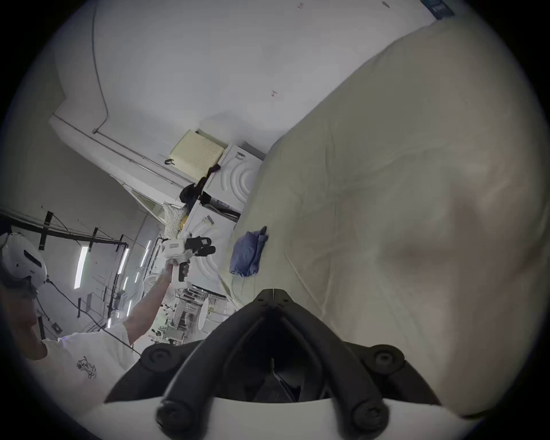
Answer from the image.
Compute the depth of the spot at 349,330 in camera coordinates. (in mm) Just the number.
167
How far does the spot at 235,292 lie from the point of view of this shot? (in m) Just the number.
0.585
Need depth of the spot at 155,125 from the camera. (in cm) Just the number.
146.1
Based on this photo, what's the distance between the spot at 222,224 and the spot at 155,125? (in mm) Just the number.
1686
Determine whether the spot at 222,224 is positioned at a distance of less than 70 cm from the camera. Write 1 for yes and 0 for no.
0
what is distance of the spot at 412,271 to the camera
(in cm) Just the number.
13.5
